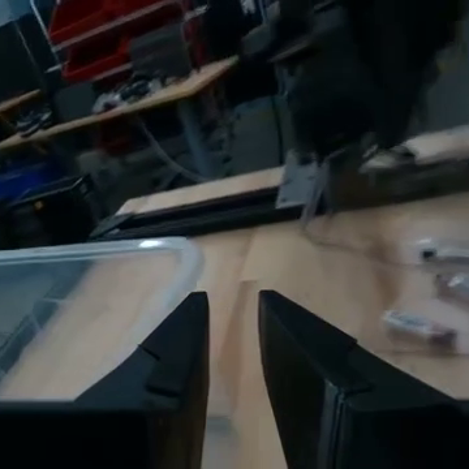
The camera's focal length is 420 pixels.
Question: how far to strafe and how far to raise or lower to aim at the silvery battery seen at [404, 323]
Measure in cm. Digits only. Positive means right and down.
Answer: [15, 12]

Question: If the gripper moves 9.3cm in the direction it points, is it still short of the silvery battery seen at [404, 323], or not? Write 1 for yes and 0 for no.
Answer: 1

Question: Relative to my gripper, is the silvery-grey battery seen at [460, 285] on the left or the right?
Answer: right

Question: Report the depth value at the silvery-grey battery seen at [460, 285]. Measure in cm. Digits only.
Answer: 35

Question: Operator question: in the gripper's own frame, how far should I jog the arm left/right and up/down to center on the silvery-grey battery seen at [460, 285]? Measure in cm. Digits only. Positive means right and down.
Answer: [21, 10]

